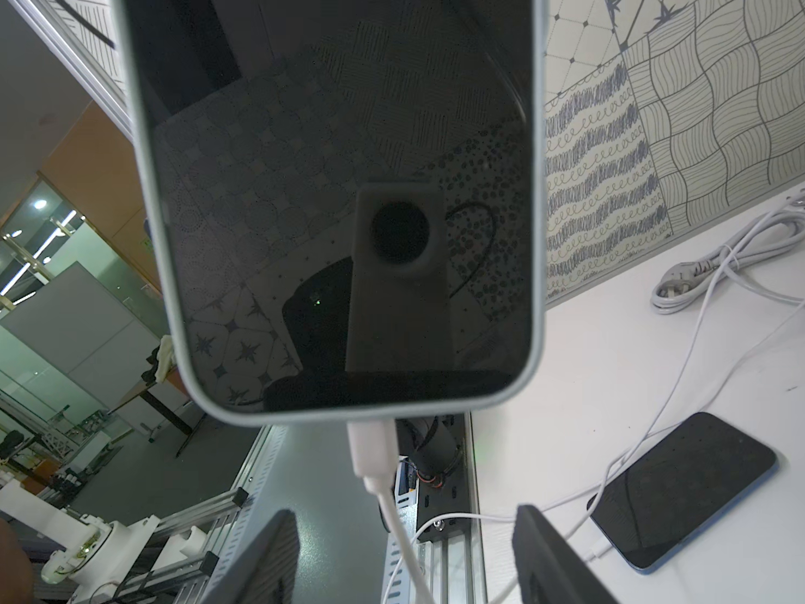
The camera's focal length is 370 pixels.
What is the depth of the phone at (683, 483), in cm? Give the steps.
Real size ≈ 14.7 cm
Edge pixels: (611, 543), (745, 434)
Size in the image = sqrt((745 - 611)^2 + (543 - 434)^2) = 173 px
Distance from the camera = focal length * real size / size in the image = 370 * 14.7 / 173 = 31.4 cm
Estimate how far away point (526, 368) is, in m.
0.07
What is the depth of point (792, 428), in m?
0.31
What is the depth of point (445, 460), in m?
0.48
